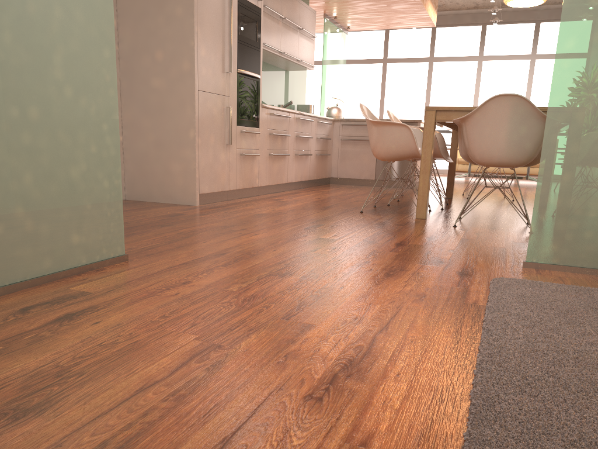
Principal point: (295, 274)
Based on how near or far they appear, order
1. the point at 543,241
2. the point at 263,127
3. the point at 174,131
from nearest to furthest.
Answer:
the point at 543,241
the point at 174,131
the point at 263,127

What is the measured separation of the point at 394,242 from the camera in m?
2.87

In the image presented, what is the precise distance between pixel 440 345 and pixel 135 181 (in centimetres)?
363

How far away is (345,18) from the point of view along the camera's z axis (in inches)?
341

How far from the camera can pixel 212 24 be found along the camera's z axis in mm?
4111

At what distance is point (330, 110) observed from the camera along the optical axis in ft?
24.1

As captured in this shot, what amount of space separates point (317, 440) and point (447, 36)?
11.9 m

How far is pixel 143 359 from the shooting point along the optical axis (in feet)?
3.96

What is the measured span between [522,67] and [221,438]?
38.6ft

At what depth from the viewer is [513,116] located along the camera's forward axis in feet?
10.6

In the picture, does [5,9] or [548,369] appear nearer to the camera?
[548,369]

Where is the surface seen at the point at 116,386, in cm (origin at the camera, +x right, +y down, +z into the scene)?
(-37, 23, 107)

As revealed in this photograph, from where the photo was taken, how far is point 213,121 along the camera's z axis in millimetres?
4298

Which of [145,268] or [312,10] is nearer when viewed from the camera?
[145,268]

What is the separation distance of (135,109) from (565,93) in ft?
10.7

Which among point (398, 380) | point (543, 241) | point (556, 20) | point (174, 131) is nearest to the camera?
point (398, 380)

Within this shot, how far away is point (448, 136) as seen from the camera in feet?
37.5

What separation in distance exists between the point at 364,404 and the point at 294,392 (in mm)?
147

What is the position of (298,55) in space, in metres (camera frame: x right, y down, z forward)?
(0.05, -2.79, 6.57)

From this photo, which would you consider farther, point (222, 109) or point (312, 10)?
point (312, 10)

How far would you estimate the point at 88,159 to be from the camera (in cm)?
194

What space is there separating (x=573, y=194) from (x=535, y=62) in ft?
32.5

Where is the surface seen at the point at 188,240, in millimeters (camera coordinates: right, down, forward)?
(-558, -179, 2707)
